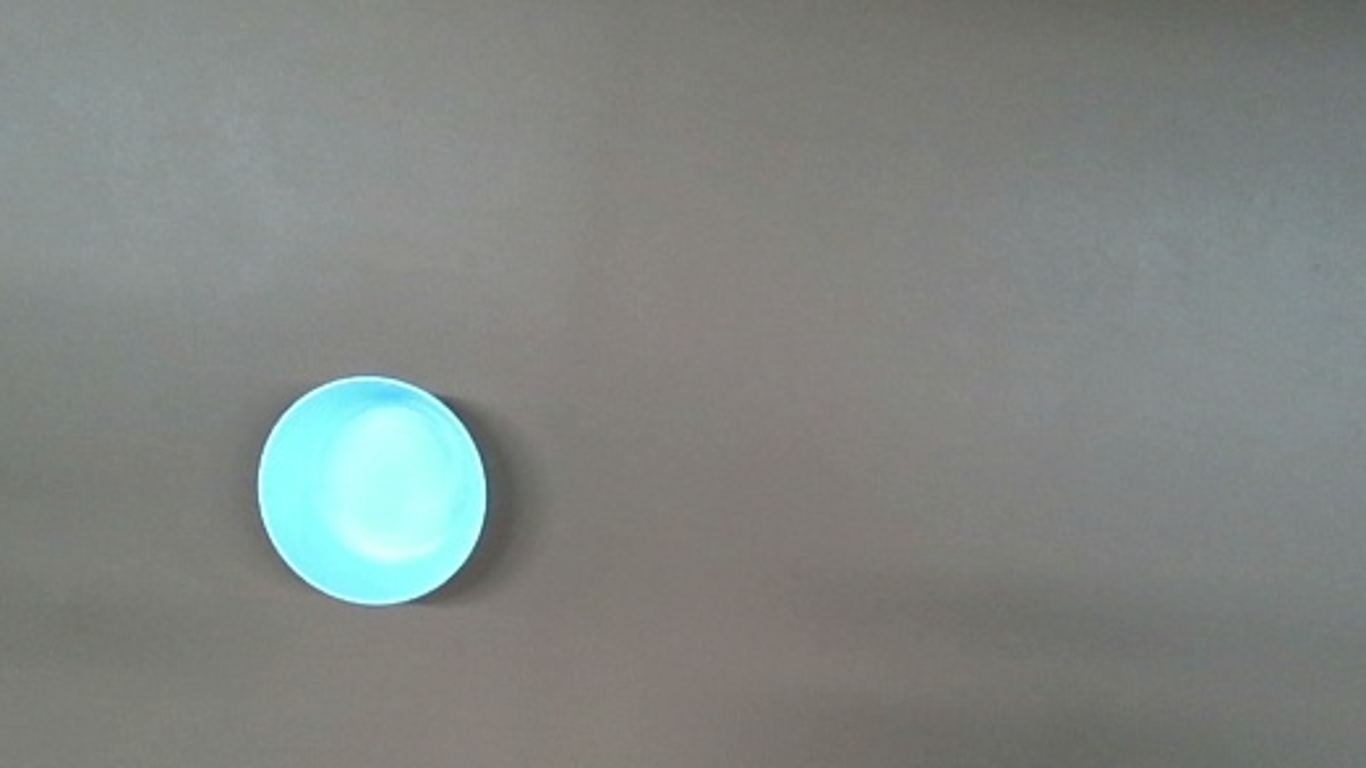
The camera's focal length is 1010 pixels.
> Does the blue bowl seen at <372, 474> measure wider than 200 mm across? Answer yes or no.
no
